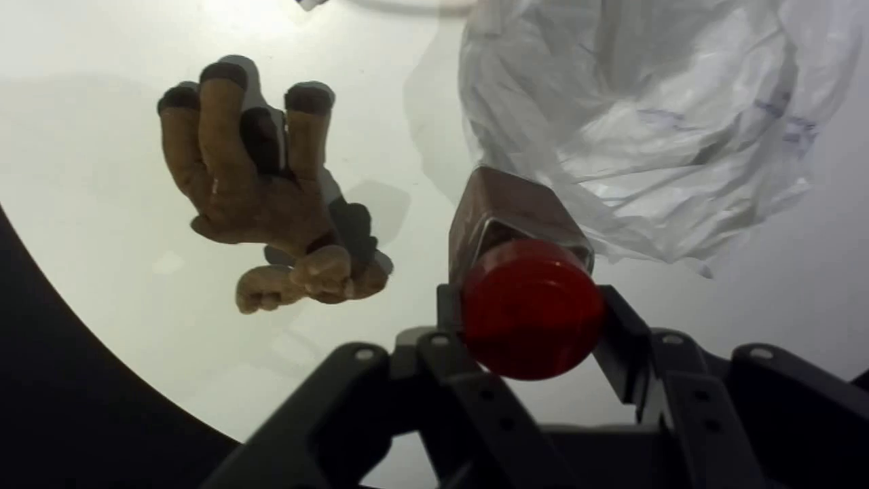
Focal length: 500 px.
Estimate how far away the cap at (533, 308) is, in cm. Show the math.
Actual size: about 4.3 cm
Opposite edges: (528, 239), (539, 379)
Apparent size = sqrt((539 - 528)^2 + (379 - 239)^2) = 140 px
Depth = focal length * actual size / apparent size = 500 * 4.3 / 140 = 15.4 cm
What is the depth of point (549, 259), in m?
0.144
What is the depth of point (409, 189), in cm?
43.4
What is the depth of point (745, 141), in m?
0.391
